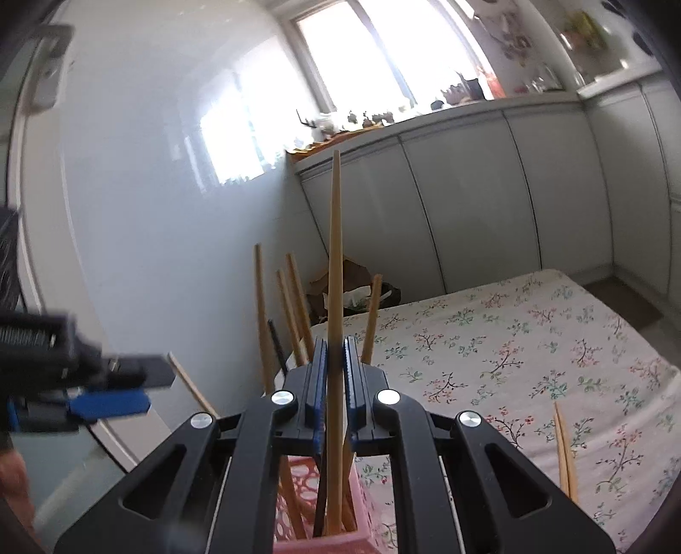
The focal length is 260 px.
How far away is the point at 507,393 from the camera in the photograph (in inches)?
9.14

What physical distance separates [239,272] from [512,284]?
58.2 centimetres

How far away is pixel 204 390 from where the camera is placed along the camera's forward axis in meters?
0.41

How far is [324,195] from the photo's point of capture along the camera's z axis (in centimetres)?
93.0

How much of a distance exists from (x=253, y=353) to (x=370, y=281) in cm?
40.9

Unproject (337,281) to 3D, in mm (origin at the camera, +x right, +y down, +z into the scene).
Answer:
(1, 0, 136)

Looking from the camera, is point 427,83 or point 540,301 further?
point 427,83

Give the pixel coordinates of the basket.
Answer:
[286,526]

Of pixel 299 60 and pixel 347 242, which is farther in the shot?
pixel 299 60

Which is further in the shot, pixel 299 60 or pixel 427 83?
pixel 299 60

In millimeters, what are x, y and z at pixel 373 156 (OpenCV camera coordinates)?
(126, -433, 820)

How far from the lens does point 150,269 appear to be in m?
0.36

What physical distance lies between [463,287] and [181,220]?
896mm

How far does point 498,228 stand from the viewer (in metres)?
0.76

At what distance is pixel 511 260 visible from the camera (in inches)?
30.85

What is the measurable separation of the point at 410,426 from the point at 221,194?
626 millimetres

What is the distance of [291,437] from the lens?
6.5cm

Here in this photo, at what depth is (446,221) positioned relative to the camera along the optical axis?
2.687ft
